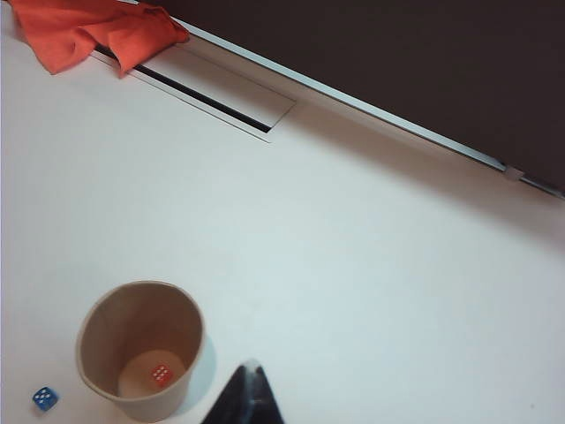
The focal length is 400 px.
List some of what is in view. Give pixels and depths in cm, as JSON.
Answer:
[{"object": "different color", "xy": [160, 375], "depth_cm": 31.5}, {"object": "paper cup", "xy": [104, 311], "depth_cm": 25.5}]

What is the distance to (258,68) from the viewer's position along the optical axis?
628 mm

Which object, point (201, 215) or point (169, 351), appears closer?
point (169, 351)

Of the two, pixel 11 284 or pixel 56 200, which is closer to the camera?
pixel 11 284

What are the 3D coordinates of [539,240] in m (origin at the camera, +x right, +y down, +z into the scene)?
(0.306, 0.036, 0.489)

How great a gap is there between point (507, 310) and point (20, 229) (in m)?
0.486

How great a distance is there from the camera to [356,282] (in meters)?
0.406

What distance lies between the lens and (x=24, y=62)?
0.538 m

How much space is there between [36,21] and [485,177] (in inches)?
25.88

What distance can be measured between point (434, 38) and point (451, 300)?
11.94 inches

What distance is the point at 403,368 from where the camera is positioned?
35.6 cm

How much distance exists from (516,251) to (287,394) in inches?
12.61

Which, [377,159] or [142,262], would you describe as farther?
[377,159]

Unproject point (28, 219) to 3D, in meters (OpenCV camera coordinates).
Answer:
(-0.249, 0.008, 0.388)

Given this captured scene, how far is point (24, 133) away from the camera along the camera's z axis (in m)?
0.456

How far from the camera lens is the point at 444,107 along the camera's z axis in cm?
53.0

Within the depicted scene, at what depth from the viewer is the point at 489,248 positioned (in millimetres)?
467

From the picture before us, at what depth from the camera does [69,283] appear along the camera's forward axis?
0.354 metres
